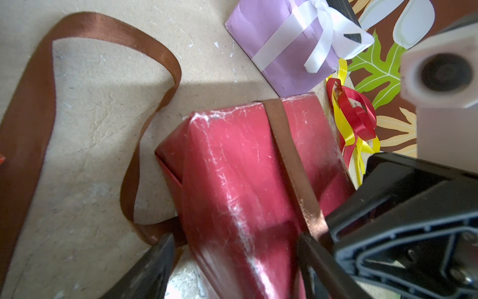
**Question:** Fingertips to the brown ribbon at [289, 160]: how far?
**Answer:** 54 mm

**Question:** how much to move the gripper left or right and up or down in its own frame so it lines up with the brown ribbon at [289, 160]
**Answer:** right by 31 mm / up by 36 mm

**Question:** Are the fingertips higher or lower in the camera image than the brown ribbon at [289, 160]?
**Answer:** lower

